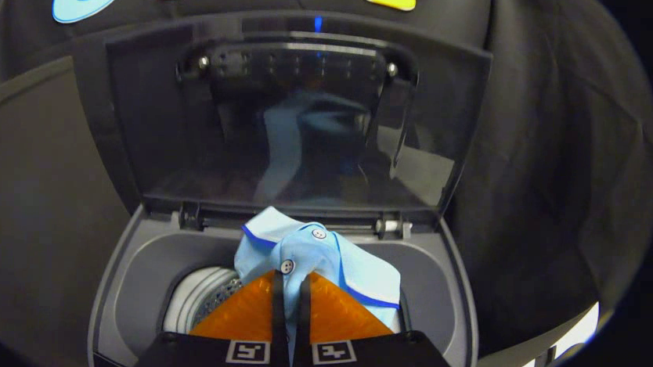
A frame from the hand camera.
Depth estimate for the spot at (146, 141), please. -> 19.6 centimeters
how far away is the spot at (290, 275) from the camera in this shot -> 13.6 centimeters
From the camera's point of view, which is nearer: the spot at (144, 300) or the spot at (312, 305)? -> The spot at (312, 305)
